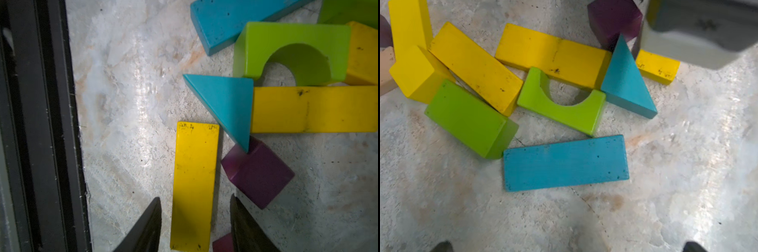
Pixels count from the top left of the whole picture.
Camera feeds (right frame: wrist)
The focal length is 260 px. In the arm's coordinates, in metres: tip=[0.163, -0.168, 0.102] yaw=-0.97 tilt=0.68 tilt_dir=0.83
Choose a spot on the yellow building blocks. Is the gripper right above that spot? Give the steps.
Yellow building blocks: pixel (474, 65)
Where the gripper would land: (590, 204)
Error right in the image ≈ -0.091 m
Error up in the image ≈ 0.100 m
Image right, in the arm's axes = (cos(yaw), sin(yaw)) = (cos(-0.97), sin(-0.97)) = (0.565, -0.825)
Image up, in the arm's axes = (-sin(yaw), cos(yaw)) = (0.825, 0.565)
Move = error right · image right + error up · image up = -0.091 · (0.565, -0.825) + 0.100 · (0.825, 0.565) = (0.031, 0.132) m
Goal = tip + move = (0.163, -0.168) + (0.031, 0.132) = (0.194, -0.036) m
Distance to move = √(0.031² + 0.132²) = 0.136 m
Lined up (within 0.02 m)? 0.136 ≥ 0.02, so no
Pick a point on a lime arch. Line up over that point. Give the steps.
Lime arch: pixel (560, 113)
Where the gripper would land: (590, 204)
Error right in the image ≈ -0.018 m
Error up in the image ≈ 0.059 m
Image right, in the arm's axes = (cos(yaw), sin(yaw)) = (cos(-0.97), sin(-0.97)) = (0.565, -0.825)
Image up, in the arm's axes = (-sin(yaw), cos(yaw)) = (0.825, 0.565)
Move = error right · image right + error up · image up = -0.018 · (0.565, -0.825) + 0.059 · (0.825, 0.565) = (0.039, 0.048) m
Goal = tip + move = (0.163, -0.168) + (0.039, 0.048) = (0.202, -0.120) m
Distance to move = √(0.039² + 0.048²) = 0.062 m
Lined up before moving (within 0.02 m)? 0.062 ≥ 0.02, so no
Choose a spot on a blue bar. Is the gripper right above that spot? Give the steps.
Blue bar: pixel (564, 163)
Where the gripper would land: (590, 204)
Error right in the image ≈ -0.017 m
Error up in the image ≈ 0.028 m
Image right, in the arm's axes = (cos(yaw), sin(yaw)) = (cos(-0.97), sin(-0.97)) = (0.565, -0.825)
Image up, in the arm's axes = (-sin(yaw), cos(yaw)) = (0.825, 0.565)
Move = error right · image right + error up · image up = -0.017 · (0.565, -0.825) + 0.028 · (0.825, 0.565) = (0.013, 0.030) m
Goal = tip + move = (0.163, -0.168) + (0.013, 0.030) = (0.176, -0.138) m
Distance to move = √(0.013² + 0.030²) = 0.033 m
Lined up (within 0.02 m)? 0.033 ≥ 0.02, so no
